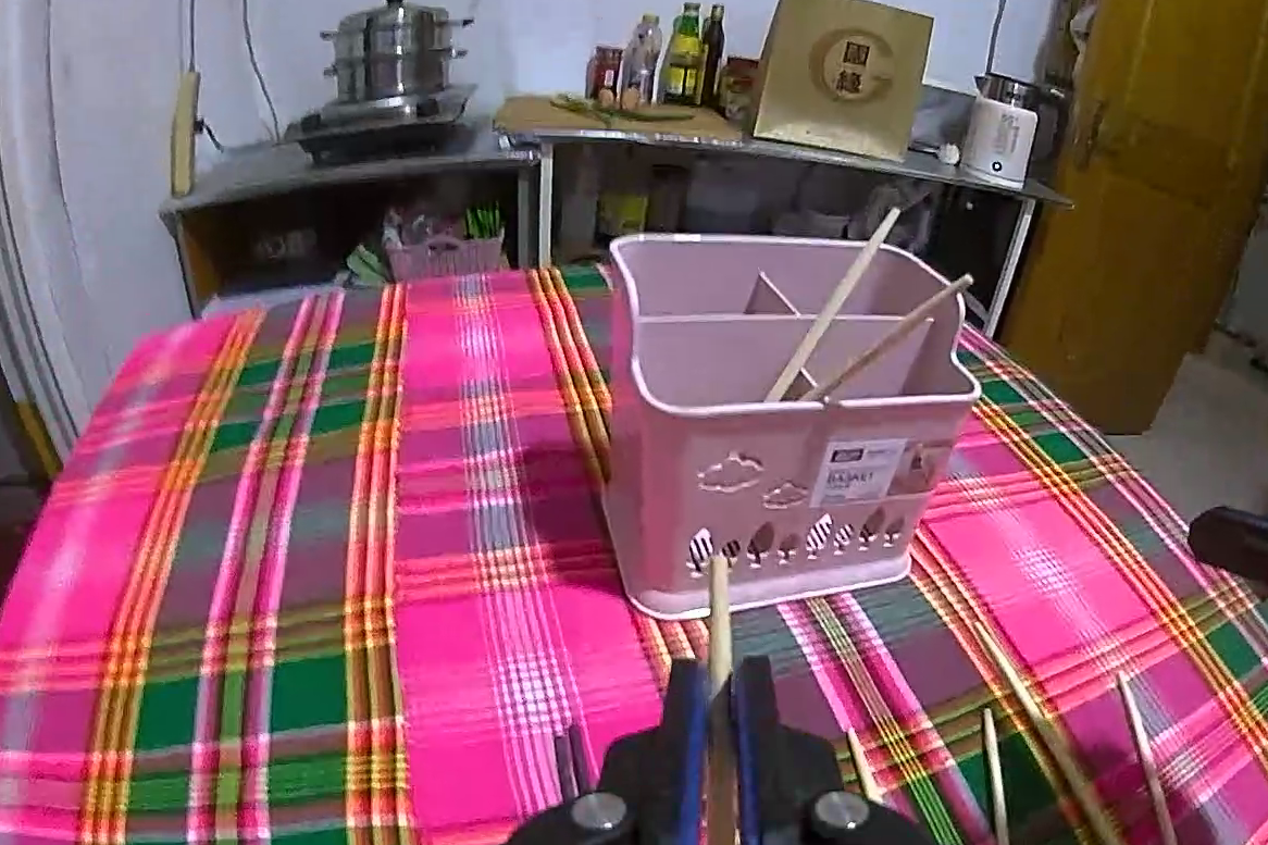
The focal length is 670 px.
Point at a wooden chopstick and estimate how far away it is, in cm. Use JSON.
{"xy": [1144, 747], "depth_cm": 26.0}
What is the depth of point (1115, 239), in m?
1.400
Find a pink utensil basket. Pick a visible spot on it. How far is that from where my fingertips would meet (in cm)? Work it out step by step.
Where the fingertips would meet: pixel (714, 679), depth ≈ 13.1 cm
Pink utensil basket: pixel (811, 497), depth ≈ 27.6 cm
Ahead = object depth − fingertip depth = 27.6 − 13.1 = 14.5 cm
Right of the fingertips ≈ 4.0 cm
Down from the fingertips ≈ -3.8 cm
Total distance = √(ahead² + right² + down²) = √(14.5² + 4.0² + (-3.8)²) = 15.5 cm
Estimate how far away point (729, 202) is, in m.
1.459
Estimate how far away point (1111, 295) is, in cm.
151.9
